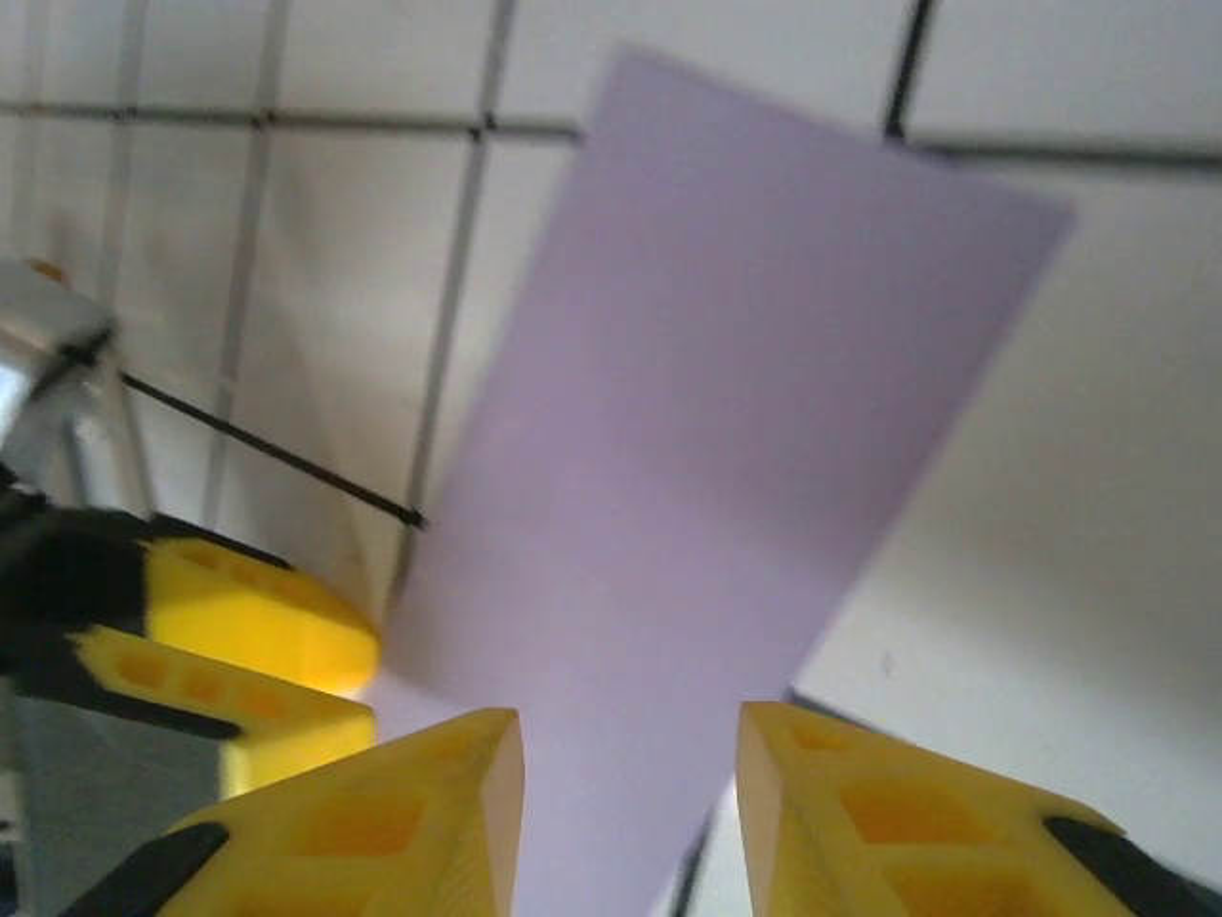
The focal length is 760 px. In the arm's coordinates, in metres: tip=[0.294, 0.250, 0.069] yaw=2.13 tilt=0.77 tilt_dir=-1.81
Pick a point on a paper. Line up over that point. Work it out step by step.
Paper: at (770, 300)
Where the gripper would land: (800, 663)
Error right in the picture ~ -0.003 m
Error up in the picture ~ 0.068 m
Picture right, in the arm's axes = (cos(yaw), sin(yaw)) = (cos(2.13), sin(2.13)) = (-0.531, 0.848)
Picture up, in the arm's axes = (-sin(yaw), cos(yaw)) = (-0.848, -0.531)
Move = error right * picture right + error up * picture up = -0.003 * (-0.531, 0.848) + 0.068 * (-0.848, -0.531) = (-0.056, -0.039) m
Goal = tip + move = (0.294, 0.250) + (-0.056, -0.039) = (0.238, 0.211) m
Length of the move = sqrt((-0.056)**2 + (-0.039)**2) = 0.068 m
Lined up already (within 0.02 m)? 0.068 >= 0.02, so no
